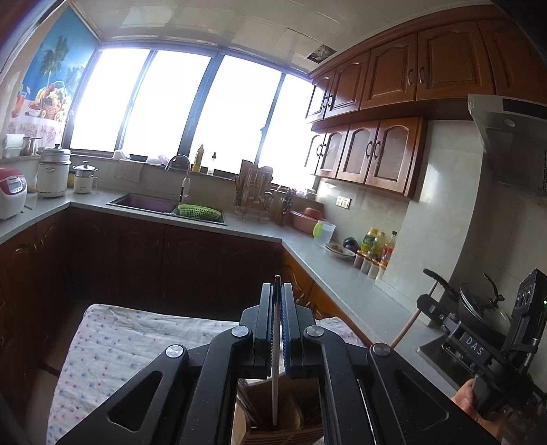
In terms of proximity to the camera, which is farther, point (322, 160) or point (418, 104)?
point (322, 160)

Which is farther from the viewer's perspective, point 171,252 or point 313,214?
point 313,214

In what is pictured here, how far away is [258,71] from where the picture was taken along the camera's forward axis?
5.162ft

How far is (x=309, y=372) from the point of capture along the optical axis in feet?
0.22

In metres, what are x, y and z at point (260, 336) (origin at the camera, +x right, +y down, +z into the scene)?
(-0.006, 0.048, 0.081)

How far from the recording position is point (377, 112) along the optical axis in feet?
3.10

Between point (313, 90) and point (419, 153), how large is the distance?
115.1cm

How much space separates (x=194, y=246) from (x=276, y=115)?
1349 mm

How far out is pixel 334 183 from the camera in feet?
5.77

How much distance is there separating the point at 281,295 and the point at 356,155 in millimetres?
1220

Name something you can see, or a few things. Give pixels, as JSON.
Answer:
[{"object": "thin pale chopstick", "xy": [275, 379]}]

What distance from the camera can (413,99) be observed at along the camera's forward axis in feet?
2.18

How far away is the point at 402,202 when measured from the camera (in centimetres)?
109.0

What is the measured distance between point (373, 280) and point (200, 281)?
97.1 centimetres

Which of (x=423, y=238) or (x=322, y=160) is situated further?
(x=322, y=160)

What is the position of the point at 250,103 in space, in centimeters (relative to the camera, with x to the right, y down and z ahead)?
(-20.1, -104.2, 164.7)

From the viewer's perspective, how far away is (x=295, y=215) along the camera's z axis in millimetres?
1618

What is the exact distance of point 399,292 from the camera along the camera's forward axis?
77.7cm
